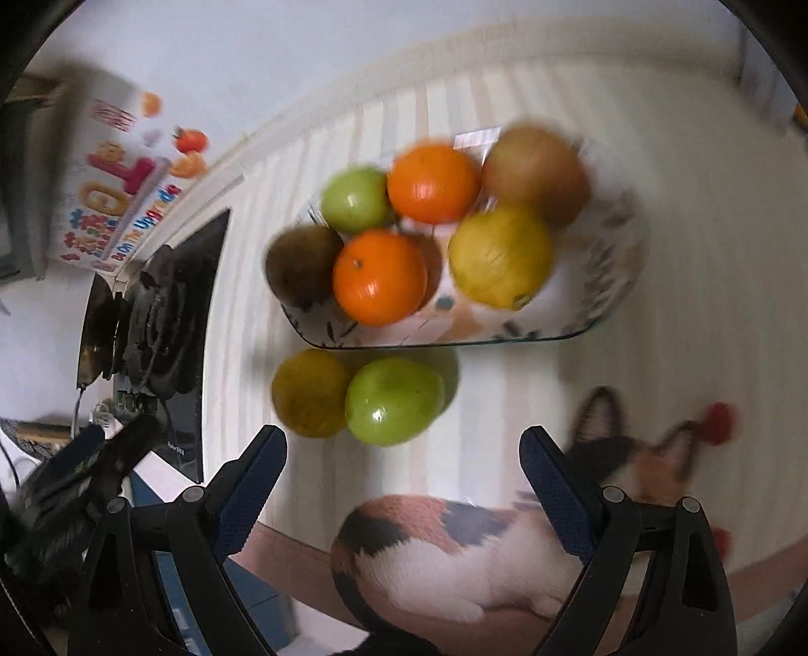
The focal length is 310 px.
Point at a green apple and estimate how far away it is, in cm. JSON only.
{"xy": [394, 397], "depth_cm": 16.8}
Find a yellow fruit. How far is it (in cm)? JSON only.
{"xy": [500, 251], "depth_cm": 13.6}
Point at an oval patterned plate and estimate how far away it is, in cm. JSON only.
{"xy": [601, 251], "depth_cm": 15.7}
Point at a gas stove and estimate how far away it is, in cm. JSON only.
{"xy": [164, 315], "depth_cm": 34.5}
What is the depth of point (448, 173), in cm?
16.7
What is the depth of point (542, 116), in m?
0.196
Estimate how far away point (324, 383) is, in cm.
19.2
